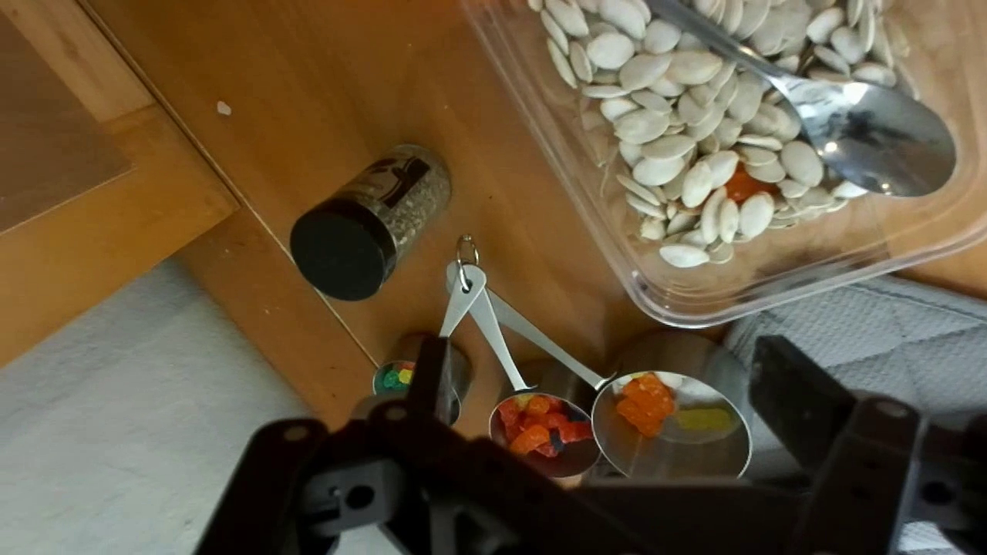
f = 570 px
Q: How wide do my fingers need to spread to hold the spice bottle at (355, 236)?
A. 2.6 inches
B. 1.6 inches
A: B
